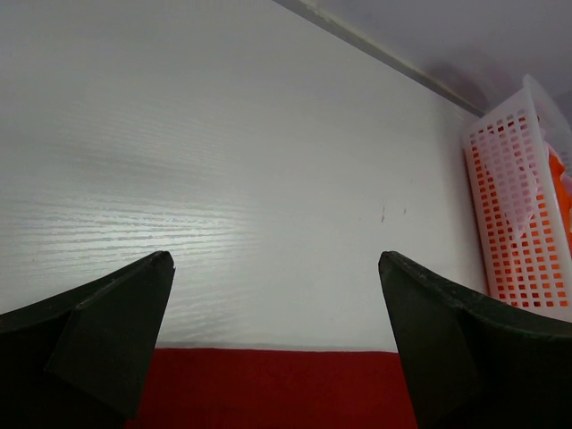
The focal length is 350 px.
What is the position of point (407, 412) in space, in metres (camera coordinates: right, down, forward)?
(0.101, 0.164, 0.294)

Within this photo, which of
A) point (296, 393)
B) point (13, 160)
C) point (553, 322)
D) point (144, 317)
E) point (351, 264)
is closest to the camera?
point (553, 322)

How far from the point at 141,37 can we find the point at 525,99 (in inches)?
17.76

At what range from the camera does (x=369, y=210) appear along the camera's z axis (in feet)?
1.083

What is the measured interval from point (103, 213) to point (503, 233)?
465mm

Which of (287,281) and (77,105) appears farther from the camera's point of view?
(287,281)

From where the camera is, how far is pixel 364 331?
0.288 m

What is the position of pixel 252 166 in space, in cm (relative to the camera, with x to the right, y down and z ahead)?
(-2.5, -3.7, 24.7)

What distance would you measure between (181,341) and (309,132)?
192 millimetres

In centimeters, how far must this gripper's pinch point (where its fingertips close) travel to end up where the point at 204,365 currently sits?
8.6

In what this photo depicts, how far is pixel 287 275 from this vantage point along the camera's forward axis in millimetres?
247

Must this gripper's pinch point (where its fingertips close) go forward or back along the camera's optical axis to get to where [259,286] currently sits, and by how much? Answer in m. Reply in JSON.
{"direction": "forward", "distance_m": 0.080}

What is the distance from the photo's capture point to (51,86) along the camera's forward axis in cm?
17.2

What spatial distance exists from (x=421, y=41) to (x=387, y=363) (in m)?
0.397

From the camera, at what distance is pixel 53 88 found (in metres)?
0.172

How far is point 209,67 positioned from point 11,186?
143 millimetres

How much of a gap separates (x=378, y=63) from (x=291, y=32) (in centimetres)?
13.9

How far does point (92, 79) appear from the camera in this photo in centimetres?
18.6

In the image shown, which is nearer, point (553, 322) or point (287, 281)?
point (553, 322)

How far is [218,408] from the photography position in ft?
0.619

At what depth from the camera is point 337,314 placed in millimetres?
272

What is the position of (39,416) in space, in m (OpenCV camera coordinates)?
(-0.053, 0.042, 0.073)

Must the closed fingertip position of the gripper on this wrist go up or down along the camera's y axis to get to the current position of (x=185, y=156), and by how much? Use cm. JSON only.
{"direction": "up", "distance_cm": 5.4}

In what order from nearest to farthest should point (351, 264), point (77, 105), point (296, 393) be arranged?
point (77, 105) → point (296, 393) → point (351, 264)

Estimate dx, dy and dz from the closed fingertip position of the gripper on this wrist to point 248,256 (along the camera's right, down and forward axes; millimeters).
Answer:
(-20, 8, 79)

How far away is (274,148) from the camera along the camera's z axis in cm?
26.5

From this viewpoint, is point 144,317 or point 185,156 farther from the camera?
point 185,156
